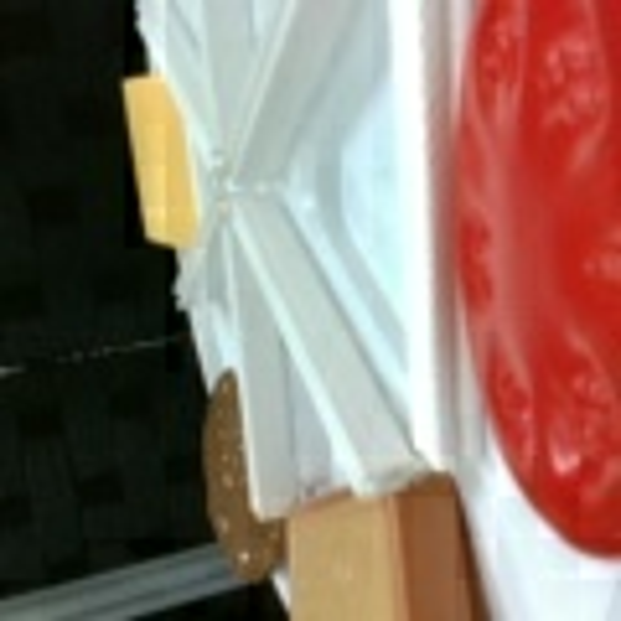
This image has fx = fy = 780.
> between the spot at x=566, y=302 and the spot at x=188, y=499 which is further from camera
spot at x=188, y=499
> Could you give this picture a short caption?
Food-like pieces around a pale ribbed structure
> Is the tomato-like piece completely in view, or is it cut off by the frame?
It is cut off by the right edge of the photo.
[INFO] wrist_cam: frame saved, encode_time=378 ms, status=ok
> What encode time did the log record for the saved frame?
378 ms
> From where this photo was taken, how far away is the spot at x=328, y=219? Use mm. A rough figure will do. Digits only.
167
> Which is further into the scene, the spot at x=380, y=566 or the red disc at x=545, y=271?
spot at x=380, y=566
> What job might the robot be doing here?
It may be handling or sorting food-like pieces, though the photo doesn't make the task certain.
